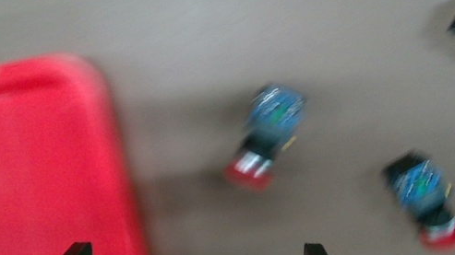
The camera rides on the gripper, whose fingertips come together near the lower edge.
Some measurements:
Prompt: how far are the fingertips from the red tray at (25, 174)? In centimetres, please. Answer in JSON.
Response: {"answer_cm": 21.6}

